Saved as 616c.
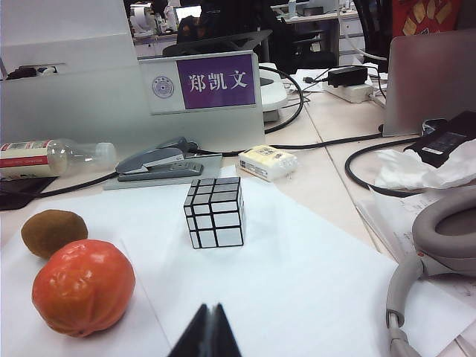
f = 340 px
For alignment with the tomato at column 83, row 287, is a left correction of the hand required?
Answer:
yes
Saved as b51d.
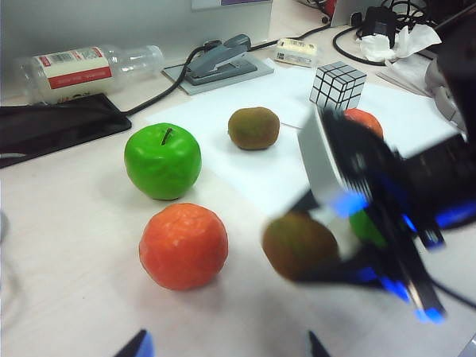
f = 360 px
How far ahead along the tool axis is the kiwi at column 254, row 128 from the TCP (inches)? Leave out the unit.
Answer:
15.0
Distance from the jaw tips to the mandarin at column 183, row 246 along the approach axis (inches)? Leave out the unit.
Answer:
6.5
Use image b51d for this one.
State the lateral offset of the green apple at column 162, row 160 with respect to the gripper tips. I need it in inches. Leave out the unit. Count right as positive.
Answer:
-3.6
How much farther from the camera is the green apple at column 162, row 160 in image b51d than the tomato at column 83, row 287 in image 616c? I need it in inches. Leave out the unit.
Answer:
4.2
